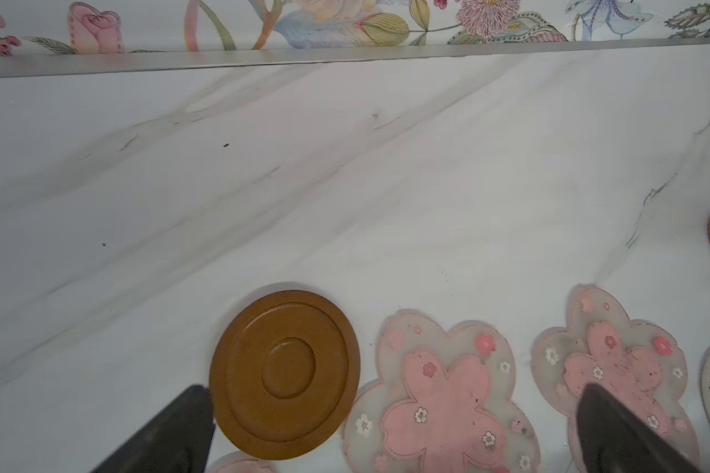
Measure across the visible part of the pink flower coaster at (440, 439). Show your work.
Actual size ≈ 15.1 cm
Edges: (344, 423), (530, 423)
Size in pixels = 530 - 344 = 186 px
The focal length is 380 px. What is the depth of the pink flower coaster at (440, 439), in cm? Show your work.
Depth = focal length · actual size / size in pixels = 380 · 15.1 / 186 = 30.8 cm
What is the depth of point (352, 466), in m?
0.272
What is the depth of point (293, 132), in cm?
38.7
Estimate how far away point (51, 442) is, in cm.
24.7
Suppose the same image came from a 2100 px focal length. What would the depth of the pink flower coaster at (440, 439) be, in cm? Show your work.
Depth = focal length · actual size / size in pixels = 2100 · 15.1 / 186 = 170.5 cm
